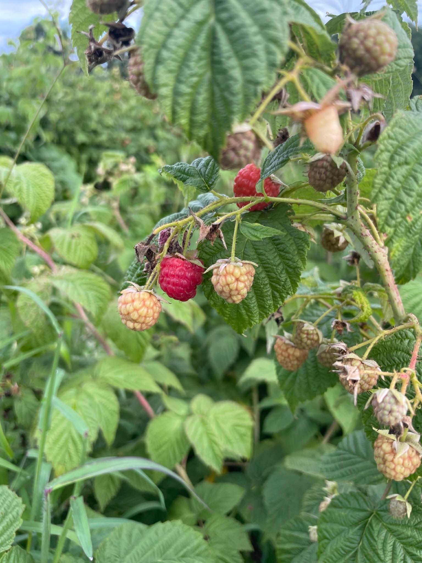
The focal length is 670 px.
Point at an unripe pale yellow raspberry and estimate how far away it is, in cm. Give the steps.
Location: (233, 280)
Edges: (216, 291), (253, 267)
Size in pixels = sqrt((253 - 216)^2 + (291 - 267)^2) = 44 px
True size: about 1.7 cm
Depth = focal length * true size / size in pixels = 670 * 1.7 / 44 = 25.9 cm
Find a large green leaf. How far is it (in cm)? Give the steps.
Location: (268, 271)
Edges: (229, 324), (289, 208)
Size in pixels = sqrt((289 - 229)^2 + (324 - 208)^2) = 131 px
True size: about 5.4 cm
Depth = focal length * true size / size in pixels = 670 * 5.4 / 131 = 27.6 cm
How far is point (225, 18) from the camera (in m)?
0.197
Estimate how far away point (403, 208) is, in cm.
22.9
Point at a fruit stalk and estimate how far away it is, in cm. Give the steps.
Location: (371, 242)
Edges: (347, 156), (400, 320)
Size in pixels = sqrt((400 - 347)^2 + (320 - 156)^2) = 172 px
True size: about 6.9 cm
Depth = focal length * true size / size in pixels = 670 * 6.9 / 172 = 26.9 cm
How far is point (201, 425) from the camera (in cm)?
44.1
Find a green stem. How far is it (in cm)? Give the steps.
Location: (45, 430)
Edges: (26, 550), (60, 334)
Size in pixels = sqrt((60 - 26)^2 + (550 - 334)^2) = 219 px
True size: about 11.3 cm
Depth = focal length * true size / size in pixels = 670 * 11.3 / 219 = 34.6 cm
